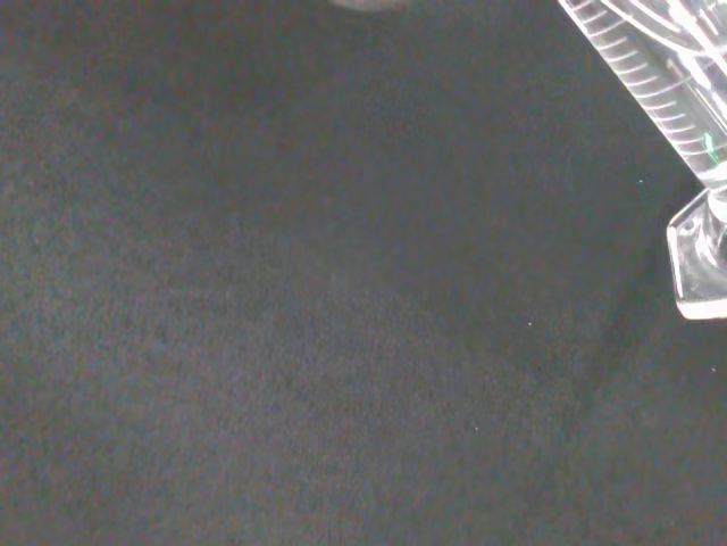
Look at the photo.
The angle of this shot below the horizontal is 86°.
